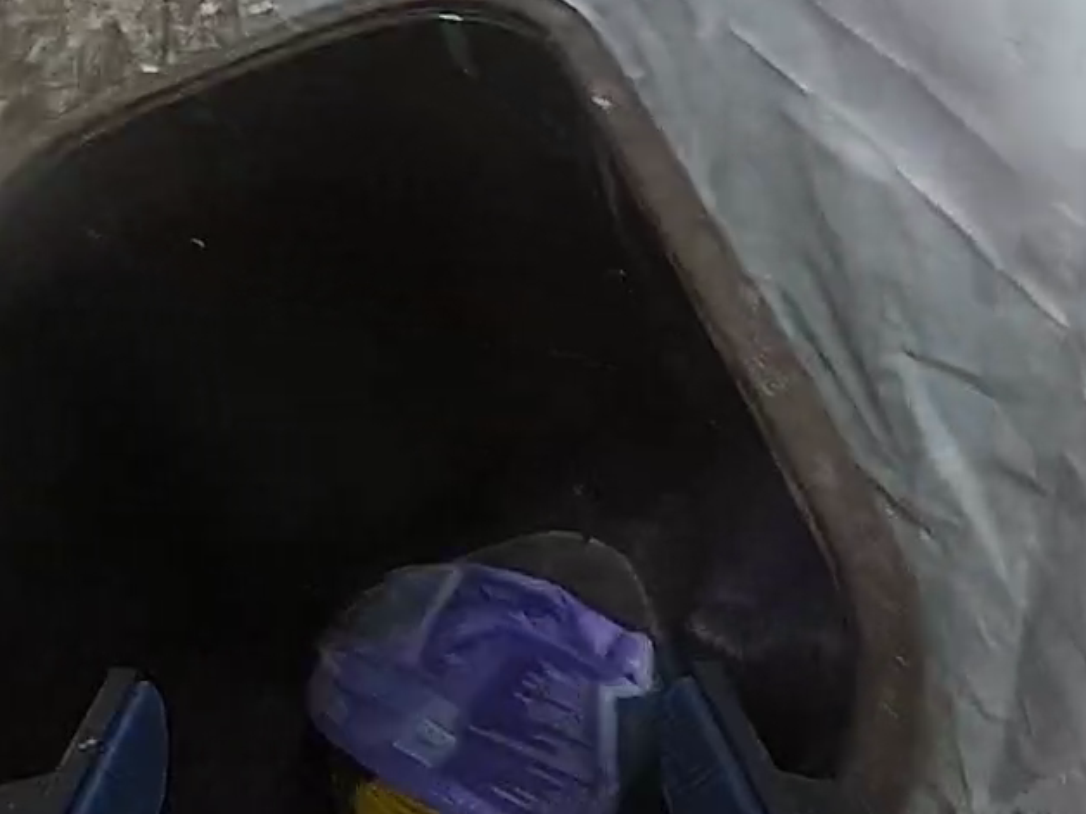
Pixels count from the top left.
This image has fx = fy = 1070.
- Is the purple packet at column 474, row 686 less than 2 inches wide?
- No.
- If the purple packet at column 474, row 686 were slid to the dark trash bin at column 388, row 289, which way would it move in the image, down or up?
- Up.
